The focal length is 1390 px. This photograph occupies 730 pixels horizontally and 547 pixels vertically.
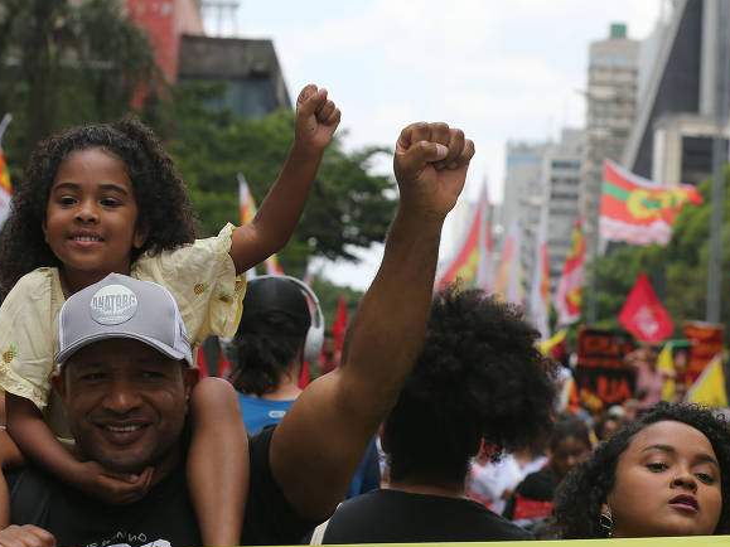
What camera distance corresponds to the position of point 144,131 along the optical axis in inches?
130

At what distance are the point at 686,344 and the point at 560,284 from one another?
7.27m

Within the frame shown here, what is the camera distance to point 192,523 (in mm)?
2663

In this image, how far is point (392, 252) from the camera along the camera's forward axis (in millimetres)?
2314

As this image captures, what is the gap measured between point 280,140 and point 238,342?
31.3 meters

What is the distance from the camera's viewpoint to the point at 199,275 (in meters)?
3.15

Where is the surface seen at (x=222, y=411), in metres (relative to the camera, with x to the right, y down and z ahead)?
(-0.28, 0.27, 2.74)

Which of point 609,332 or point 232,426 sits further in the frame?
point 609,332

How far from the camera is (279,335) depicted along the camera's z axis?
4747mm

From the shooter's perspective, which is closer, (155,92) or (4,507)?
(4,507)

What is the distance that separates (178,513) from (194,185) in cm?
2907

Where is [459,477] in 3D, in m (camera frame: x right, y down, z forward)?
(0.24, 0.51, 3.48)

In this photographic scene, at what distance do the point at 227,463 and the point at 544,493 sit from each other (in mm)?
4467

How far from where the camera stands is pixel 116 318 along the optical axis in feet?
8.53

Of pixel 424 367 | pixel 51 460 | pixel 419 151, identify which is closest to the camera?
pixel 419 151

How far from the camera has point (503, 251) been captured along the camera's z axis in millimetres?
28786

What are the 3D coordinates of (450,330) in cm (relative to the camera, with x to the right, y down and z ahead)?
(23, 15, 365)

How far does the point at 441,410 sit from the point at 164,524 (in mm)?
1047

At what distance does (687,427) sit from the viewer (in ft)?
11.4

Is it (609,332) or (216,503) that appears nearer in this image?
(216,503)

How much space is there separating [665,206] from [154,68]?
12.2 meters

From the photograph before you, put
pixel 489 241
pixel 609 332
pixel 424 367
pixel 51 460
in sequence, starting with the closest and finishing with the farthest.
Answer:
pixel 51 460 → pixel 424 367 → pixel 609 332 → pixel 489 241

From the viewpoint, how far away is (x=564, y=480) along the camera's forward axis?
12.8ft
